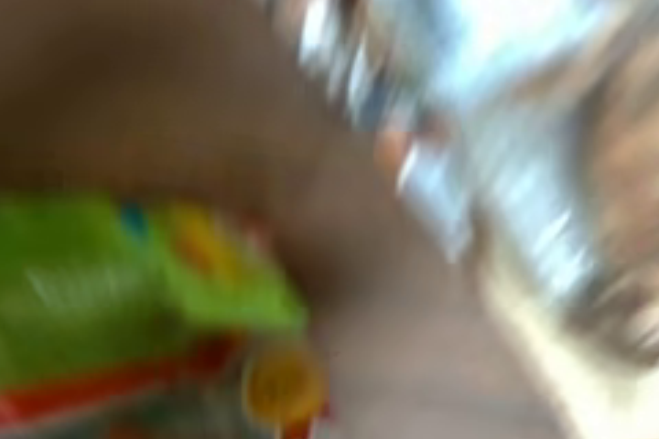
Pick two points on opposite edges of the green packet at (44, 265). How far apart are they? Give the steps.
Actual span ≈ 4.2 cm
Opposite edges: (43, 198), (48, 376)
Span in the image = √((48 − 43)² + (376 − 198)²) = 178 px
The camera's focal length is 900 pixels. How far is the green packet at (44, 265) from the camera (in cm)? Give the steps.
Distance from the camera = focal length × actual span / span in the image = 900 × 4.2 / 178 = 21.2 cm
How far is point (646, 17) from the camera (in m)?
0.247
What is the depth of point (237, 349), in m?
0.222
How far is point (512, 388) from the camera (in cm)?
28.1
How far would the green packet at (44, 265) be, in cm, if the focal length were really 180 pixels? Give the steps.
Distance from the camera = focal length × actual span / span in the image = 180 × 4.2 / 178 = 4.2 cm
